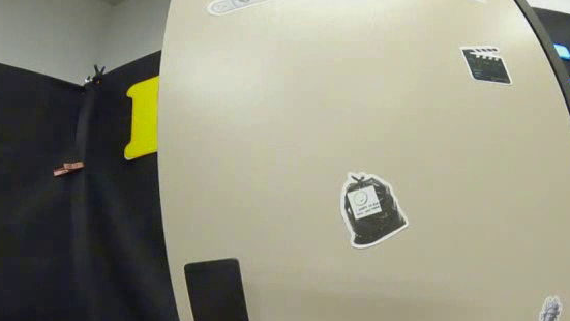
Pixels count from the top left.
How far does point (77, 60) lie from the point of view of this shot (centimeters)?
107.4cm

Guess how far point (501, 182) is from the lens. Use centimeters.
21.3cm

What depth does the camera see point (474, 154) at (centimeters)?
22.1cm

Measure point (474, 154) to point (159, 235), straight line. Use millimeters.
778mm

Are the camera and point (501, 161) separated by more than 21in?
no

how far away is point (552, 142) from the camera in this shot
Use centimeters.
21.6cm

